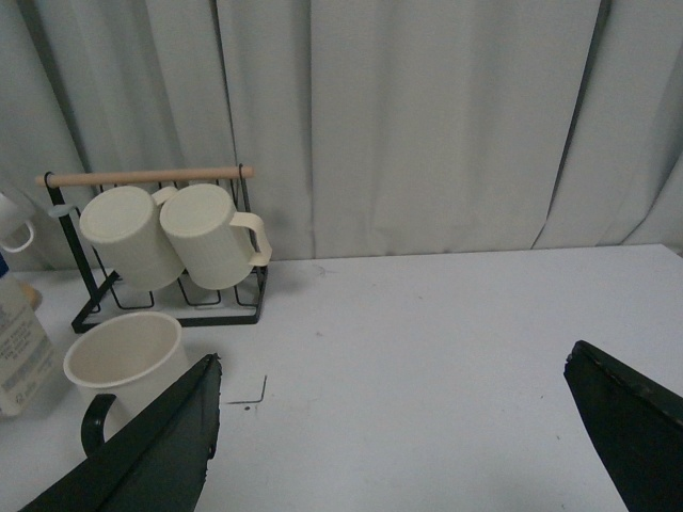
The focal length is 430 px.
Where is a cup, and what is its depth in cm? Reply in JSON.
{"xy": [203, 224], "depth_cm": 42.7}
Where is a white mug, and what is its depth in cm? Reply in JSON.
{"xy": [120, 221], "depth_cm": 42.7}
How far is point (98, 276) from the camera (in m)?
0.595
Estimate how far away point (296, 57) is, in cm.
47.9
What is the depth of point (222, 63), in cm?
47.3
